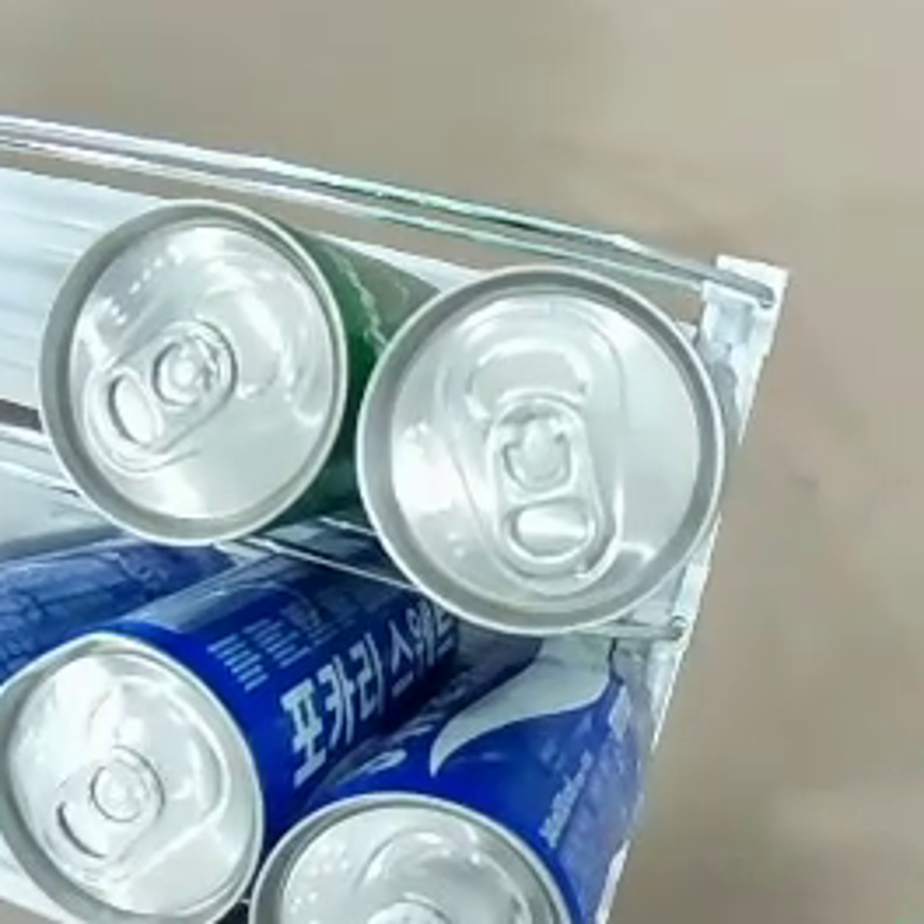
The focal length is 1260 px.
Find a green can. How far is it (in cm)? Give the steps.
Position in the image: (211, 348)
Endpoints: (150, 536), (273, 223)
Span in the image = √((273 − 150)² + (536 − 223)²) = 336 px
Actual span ≈ 5.1 cm
Depth = focal length × actual span ÷ span in the image = 1260 × 5.1 ÷ 336 = 19.1 cm
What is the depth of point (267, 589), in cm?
23.6
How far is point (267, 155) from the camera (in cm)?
31.8
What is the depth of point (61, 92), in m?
0.326
